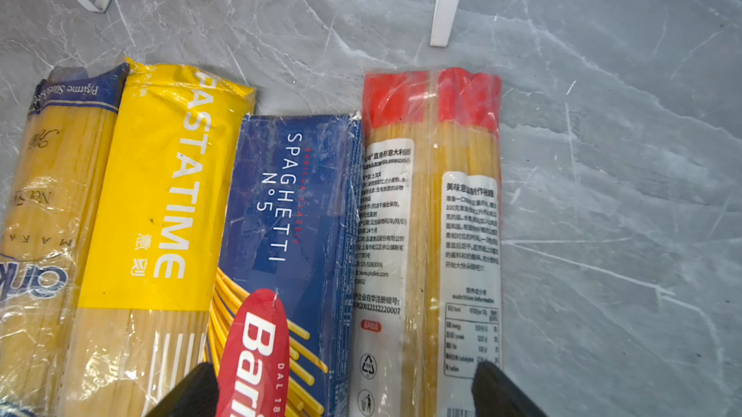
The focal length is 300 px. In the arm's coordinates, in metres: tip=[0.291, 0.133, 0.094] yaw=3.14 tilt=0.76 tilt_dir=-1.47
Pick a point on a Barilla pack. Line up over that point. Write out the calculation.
Barilla pack: at (284, 248)
Going straight down, the gripper lands at: (358, 347)
Gap right in the picture ≈ -0.035 m
Gap up in the picture ≈ 0.045 m
Picture right, in the arm's axes = (cos(yaw), sin(yaw)) = (cos(3.14), sin(3.14)) = (-1.000, 0.002)
Picture up, in the arm's axes = (-sin(yaw), cos(yaw)) = (-0.002, -1.000)
Move = gap right × picture right + gap up × picture up = -0.035 × (-1.000, 0.002) + 0.045 × (-0.002, -1.000) = (0.035, -0.045) m
Target = tip + move = (0.291, 0.133) + (0.035, -0.045) = (0.326, 0.088) m
Length of the move = √(0.035² + (-0.045)²) = 0.057 m
Lined up already (within 0.02 m)? 0.057 ≥ 0.02, so no
